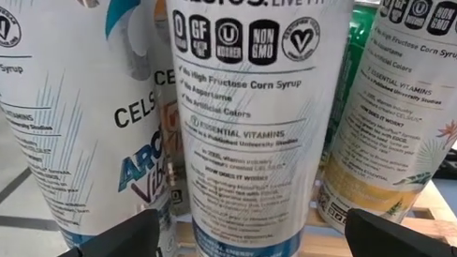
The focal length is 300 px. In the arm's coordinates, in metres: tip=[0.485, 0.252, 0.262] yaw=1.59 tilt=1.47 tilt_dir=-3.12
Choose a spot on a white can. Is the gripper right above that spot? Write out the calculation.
White can: at (249, 139)
Where the gripper would land: (252, 222)
Gap right in the picture ≈ -0.001 m
Gap up in the picture ≈ 0.003 m
Picture right, in the arm's axes = (cos(yaw), sin(yaw)) = (cos(1.59), sin(1.59)) = (-0.019, 1.000)
Picture up, in the arm's axes = (-sin(yaw), cos(yaw)) = (-1.000, -0.019)
Move = gap right × picture right + gap up × picture up = -0.001 × (-0.019, 1.000) + 0.003 × (-1.000, -0.019) = (-0.003, -0.001) m
Goal = tip + move = (0.485, 0.252) + (-0.003, -0.001) = (0.482, 0.251) m
Distance to move = √((-0.003)² + (-0.001)²) = 0.003 m
Lined up (within 0.02 m)? 0.003 < 0.02, so yes
